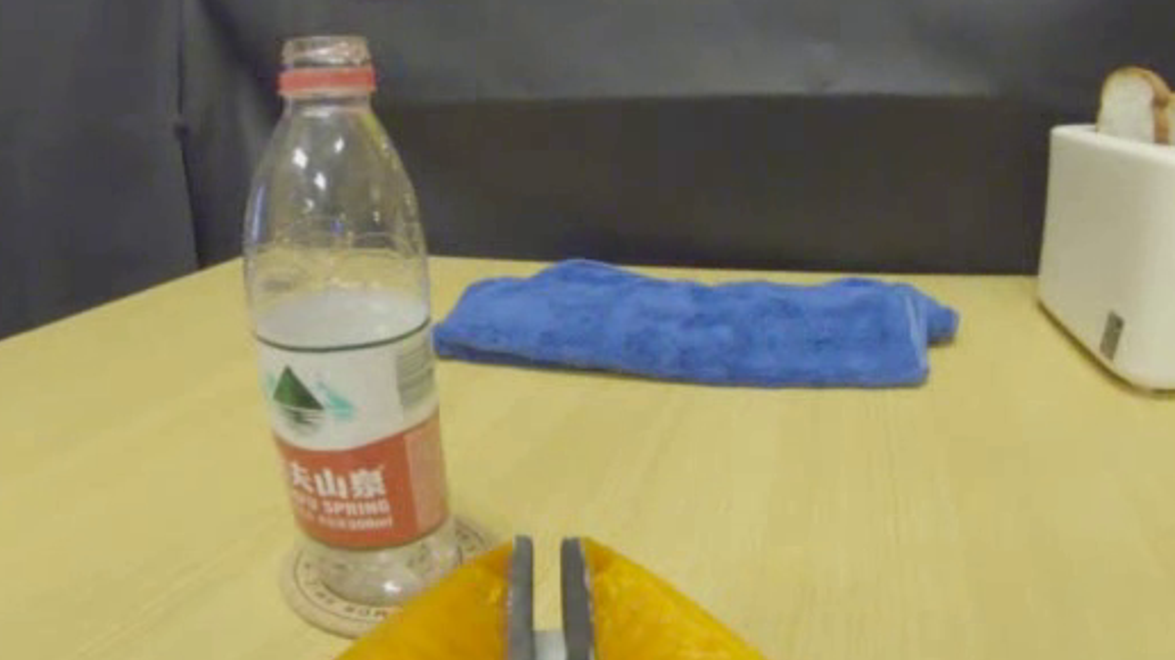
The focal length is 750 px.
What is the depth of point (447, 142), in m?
0.828
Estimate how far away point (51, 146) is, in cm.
90.1
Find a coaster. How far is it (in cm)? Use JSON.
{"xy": [340, 617], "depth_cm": 24.3}
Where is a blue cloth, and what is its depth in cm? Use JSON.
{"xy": [757, 333], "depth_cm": 49.9}
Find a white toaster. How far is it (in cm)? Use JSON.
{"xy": [1171, 219], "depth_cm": 30.5}
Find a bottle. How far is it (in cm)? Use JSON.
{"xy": [331, 208], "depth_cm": 21.5}
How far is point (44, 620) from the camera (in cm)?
23.1
